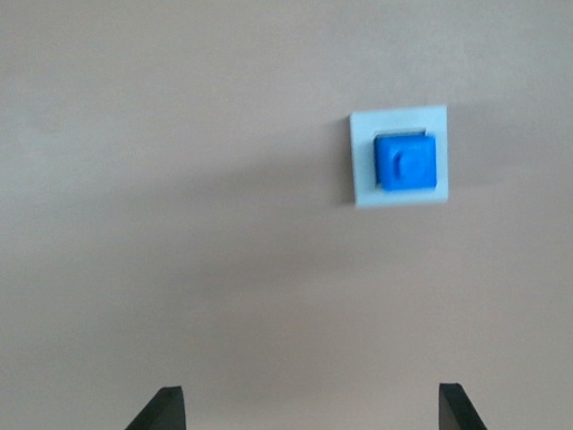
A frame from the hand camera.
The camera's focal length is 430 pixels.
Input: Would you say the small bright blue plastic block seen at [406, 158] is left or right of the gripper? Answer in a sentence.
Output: To grasp the small bright blue plastic block seen at [406, 158], the jaws have to slide right.
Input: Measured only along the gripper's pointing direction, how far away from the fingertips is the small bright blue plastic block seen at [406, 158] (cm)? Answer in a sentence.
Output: The approach depth from the fingertips to the small bright blue plastic block seen at [406, 158] is about 25.2 centimeters.
